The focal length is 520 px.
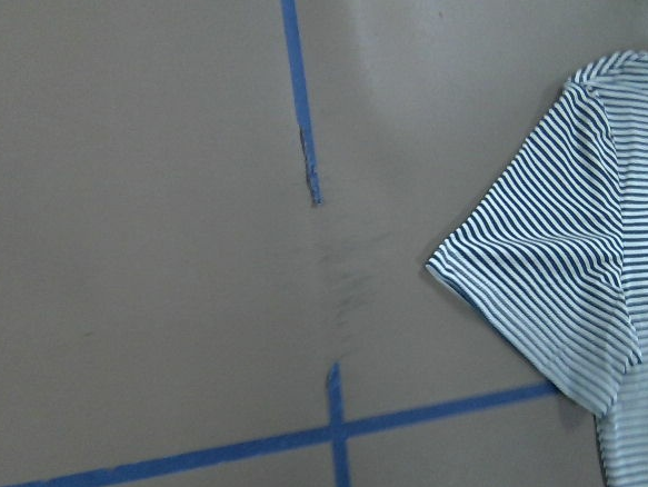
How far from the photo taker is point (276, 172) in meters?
0.35

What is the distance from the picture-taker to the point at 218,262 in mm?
328

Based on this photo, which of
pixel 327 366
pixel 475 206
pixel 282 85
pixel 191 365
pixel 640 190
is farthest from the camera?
pixel 640 190

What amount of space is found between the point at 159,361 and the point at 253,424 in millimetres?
69

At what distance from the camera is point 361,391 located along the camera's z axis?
337 mm

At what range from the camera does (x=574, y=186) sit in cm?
40.6

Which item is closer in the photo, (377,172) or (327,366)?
(327,366)

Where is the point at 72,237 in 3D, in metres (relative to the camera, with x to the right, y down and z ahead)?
(-0.150, -0.004, 0.308)

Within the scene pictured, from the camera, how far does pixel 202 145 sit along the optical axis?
0.34 m

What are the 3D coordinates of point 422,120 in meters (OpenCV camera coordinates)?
(0.073, -0.091, 0.383)

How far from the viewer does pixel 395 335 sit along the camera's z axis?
0.35m

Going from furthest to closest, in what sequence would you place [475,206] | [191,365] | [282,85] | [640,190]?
[640,190]
[475,206]
[282,85]
[191,365]

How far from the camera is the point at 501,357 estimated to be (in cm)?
36.8

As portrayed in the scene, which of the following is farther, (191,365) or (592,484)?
(592,484)

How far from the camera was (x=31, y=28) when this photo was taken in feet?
1.06

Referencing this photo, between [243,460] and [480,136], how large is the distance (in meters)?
0.28

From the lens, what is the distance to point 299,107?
36.0 cm

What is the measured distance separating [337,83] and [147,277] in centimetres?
18.7

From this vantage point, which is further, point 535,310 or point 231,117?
point 535,310

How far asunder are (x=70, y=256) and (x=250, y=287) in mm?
108

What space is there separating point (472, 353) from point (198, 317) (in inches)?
7.49

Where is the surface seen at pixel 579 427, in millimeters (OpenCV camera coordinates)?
(186, 134, 373)

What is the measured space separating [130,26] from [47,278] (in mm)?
170
